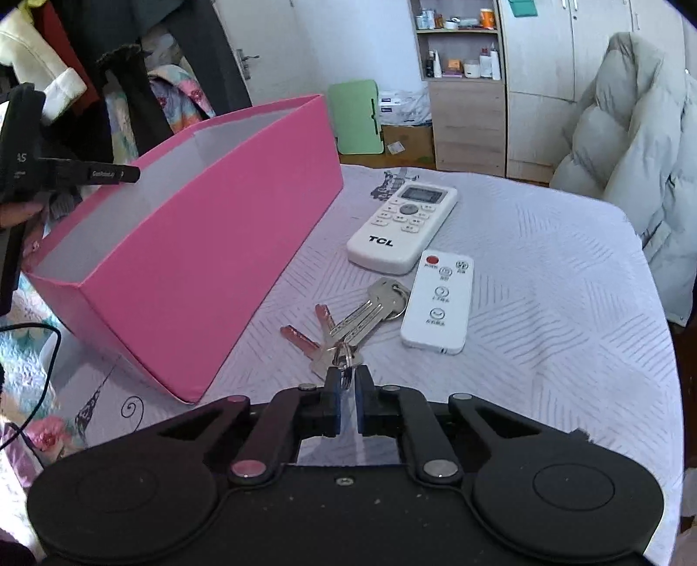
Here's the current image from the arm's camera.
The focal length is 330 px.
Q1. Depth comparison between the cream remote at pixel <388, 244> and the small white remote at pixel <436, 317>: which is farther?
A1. The cream remote, I'd say.

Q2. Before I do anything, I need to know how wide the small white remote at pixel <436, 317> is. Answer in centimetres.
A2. 4.0 centimeters or so.

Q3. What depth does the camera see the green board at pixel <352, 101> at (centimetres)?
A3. About 205.1 centimeters.

